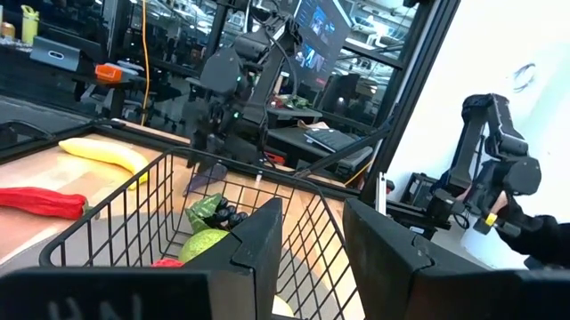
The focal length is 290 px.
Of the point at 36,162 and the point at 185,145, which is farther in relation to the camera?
the point at 185,145

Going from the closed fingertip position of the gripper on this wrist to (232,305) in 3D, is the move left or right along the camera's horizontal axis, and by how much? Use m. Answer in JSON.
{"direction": "left", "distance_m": 0.019}

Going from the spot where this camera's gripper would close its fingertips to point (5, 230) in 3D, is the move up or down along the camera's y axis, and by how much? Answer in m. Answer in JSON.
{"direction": "down", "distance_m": 0.059}

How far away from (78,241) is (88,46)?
1809 millimetres

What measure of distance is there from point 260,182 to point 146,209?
326mm

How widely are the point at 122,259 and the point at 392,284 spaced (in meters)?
0.360

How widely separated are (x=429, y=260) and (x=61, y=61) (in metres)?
2.072

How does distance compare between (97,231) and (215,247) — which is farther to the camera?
(97,231)

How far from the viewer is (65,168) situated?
0.501 m

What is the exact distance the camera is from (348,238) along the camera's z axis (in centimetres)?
9.5

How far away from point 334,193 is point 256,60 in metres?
0.447

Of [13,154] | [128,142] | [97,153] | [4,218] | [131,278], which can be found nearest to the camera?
[131,278]

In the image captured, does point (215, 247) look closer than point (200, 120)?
Yes

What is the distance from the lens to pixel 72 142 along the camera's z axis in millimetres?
558

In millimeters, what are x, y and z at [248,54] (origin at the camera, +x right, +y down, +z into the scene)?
(-77, -209, 556)

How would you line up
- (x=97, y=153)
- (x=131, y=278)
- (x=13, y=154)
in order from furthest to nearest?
(x=97, y=153), (x=13, y=154), (x=131, y=278)

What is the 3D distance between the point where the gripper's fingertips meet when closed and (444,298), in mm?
64

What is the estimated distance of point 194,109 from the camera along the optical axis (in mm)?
540

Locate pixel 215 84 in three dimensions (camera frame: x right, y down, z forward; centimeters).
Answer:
(-12.2, -13.3, 48.4)

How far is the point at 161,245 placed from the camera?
38.7 centimetres

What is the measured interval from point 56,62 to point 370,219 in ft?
6.750

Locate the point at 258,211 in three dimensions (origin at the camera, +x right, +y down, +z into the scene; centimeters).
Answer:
(-0.9, 1.6, 9.2)

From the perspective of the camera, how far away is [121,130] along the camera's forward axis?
736 mm

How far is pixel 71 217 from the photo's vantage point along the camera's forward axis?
1.245 ft

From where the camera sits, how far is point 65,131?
61.7 cm

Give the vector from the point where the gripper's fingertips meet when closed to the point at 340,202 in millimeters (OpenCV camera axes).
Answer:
(140, 94, 709)

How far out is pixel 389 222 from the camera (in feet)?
0.267
